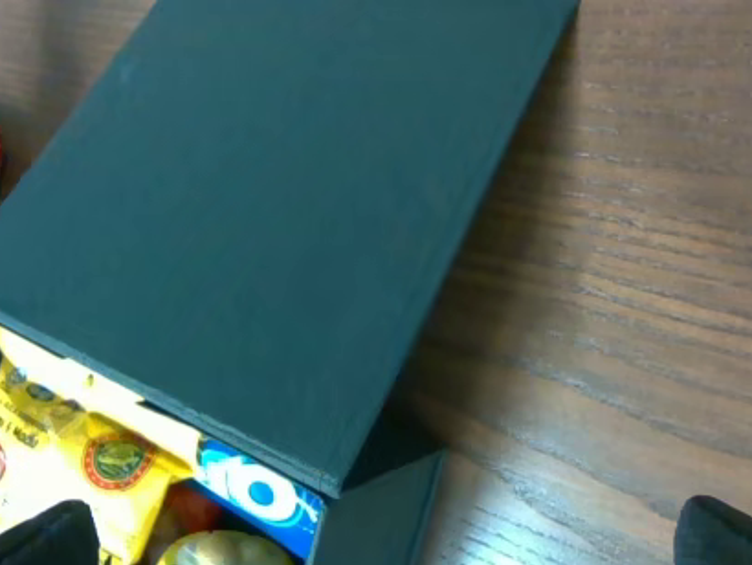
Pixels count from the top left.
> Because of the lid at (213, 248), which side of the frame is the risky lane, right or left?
left
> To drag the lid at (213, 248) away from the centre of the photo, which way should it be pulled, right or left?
left
